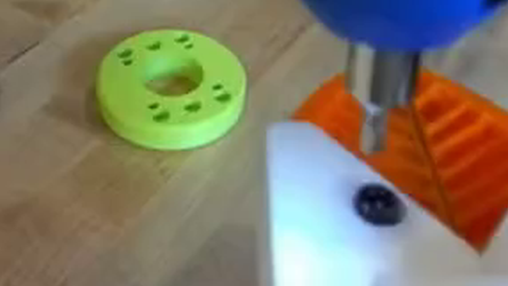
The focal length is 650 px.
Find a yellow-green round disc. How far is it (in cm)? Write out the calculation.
Position in the image: (173, 77)
Edges: (96, 89), (246, 89)
Apparent size = 246 - 96 = 150 px
Real size ≈ 8.6 cm
Depth = focal length * real size / apparent size = 650 * 8.6 / 150 = 37.3 cm
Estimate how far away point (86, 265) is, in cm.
30.5
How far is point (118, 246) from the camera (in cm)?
31.3
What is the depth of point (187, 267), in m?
0.31
